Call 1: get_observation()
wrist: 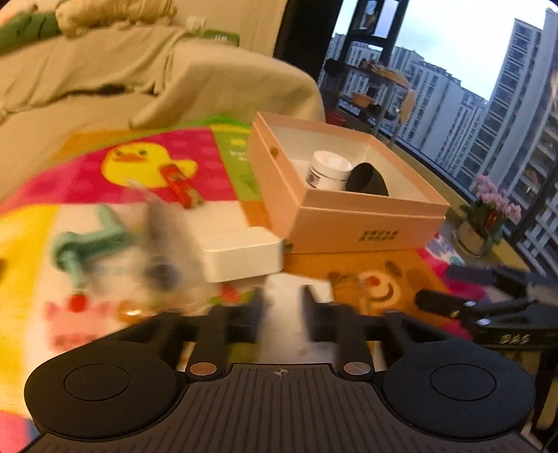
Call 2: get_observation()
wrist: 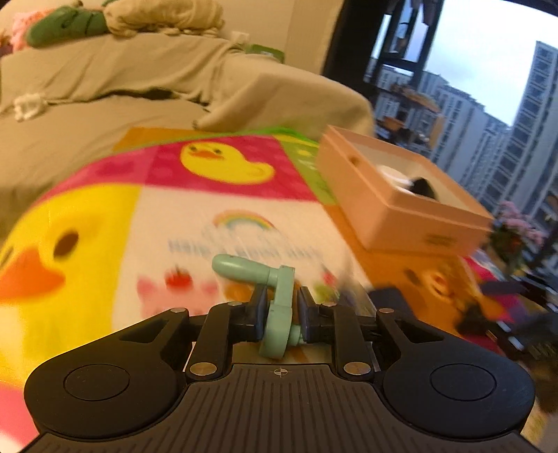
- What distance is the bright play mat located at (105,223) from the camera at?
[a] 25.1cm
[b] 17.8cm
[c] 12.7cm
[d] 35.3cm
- b
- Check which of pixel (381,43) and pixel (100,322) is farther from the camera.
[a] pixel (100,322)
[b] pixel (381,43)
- b
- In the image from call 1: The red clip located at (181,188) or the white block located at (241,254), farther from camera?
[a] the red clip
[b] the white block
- a
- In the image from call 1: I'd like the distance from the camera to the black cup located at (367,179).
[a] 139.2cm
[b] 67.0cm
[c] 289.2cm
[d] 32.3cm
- d
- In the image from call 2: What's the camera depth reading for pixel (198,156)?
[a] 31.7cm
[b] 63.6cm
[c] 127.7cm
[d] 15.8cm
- a
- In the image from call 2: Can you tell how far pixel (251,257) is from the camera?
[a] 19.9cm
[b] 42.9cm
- a
